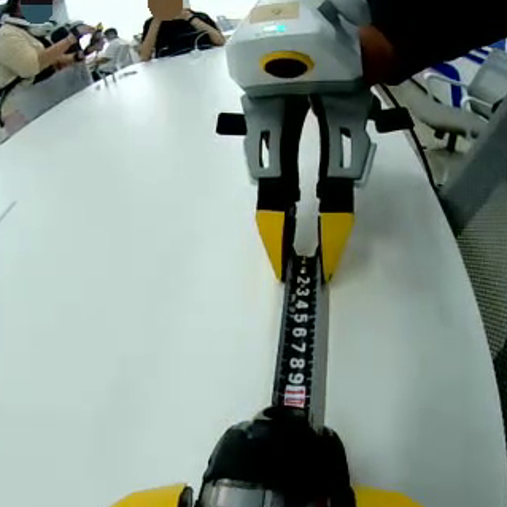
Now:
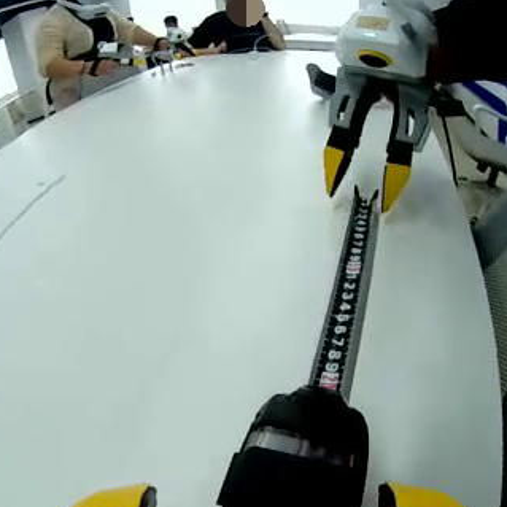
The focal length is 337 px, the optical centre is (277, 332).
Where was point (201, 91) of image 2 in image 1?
[145, 100]
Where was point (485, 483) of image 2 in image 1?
[487, 465]
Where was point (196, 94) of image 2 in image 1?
[140, 104]
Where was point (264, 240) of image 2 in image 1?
[218, 240]
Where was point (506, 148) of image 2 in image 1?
[461, 112]
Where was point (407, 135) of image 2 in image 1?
moved
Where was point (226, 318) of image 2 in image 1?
[187, 329]
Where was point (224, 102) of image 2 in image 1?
[169, 105]
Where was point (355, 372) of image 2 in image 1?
[330, 367]
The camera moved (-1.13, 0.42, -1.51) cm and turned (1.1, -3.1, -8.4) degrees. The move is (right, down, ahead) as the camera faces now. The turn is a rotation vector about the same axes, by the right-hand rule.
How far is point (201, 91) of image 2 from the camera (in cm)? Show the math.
In image 1: (145, 100)
Lens distortion: too large to triangulate
Depth ≈ 67.6 cm
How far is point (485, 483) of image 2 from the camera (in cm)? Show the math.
In image 1: (487, 465)
Lens distortion: too large to triangulate
Depth ≈ 16.0 cm
